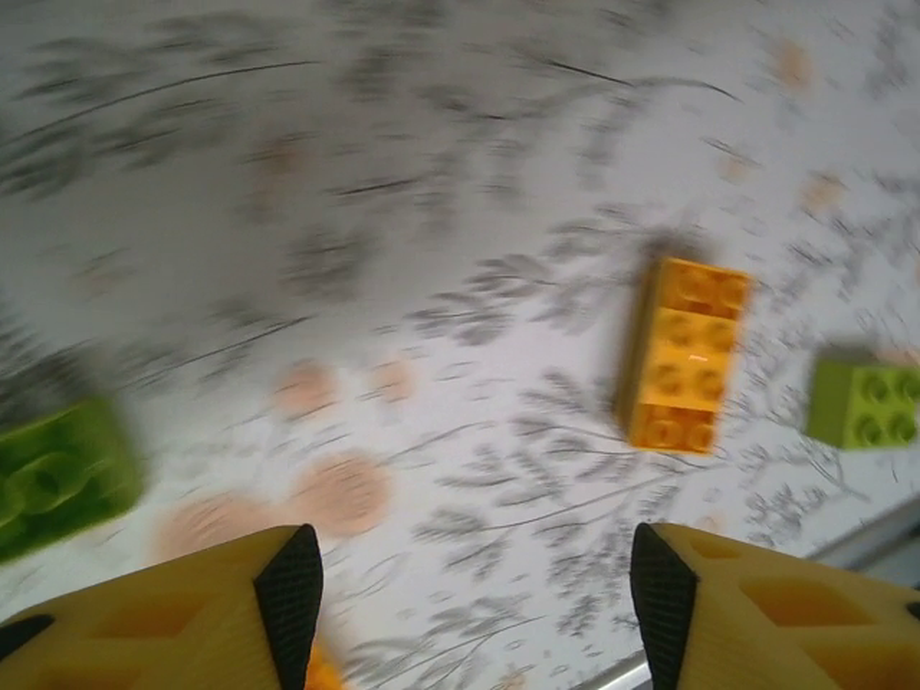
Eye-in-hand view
Operator: Would rotating the camera to the left push the lime green studded brick near <864, 403> further from the centre of view?
Robot: Yes.
Operator: If the lime green studded brick near <864, 403> were slid straight toward the orange-yellow studded plastic brick near <679, 362>, would it move left or right across the image?
Robot: Left.
Operator: Where should a highlight box go to cover the orange-yellow studded plastic brick near <679, 362>, left or right?
Robot: Right.
